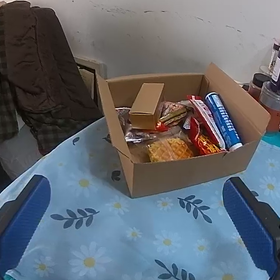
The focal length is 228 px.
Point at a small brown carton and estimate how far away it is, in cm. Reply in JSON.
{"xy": [146, 105], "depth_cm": 40.1}
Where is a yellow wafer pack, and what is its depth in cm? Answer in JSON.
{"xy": [171, 150], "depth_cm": 38.9}
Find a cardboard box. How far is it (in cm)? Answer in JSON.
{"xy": [183, 170], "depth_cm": 32.8}
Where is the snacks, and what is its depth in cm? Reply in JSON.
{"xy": [183, 132], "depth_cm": 45.4}
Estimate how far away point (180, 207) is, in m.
0.333
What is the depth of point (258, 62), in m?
0.621
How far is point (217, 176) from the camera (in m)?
0.374
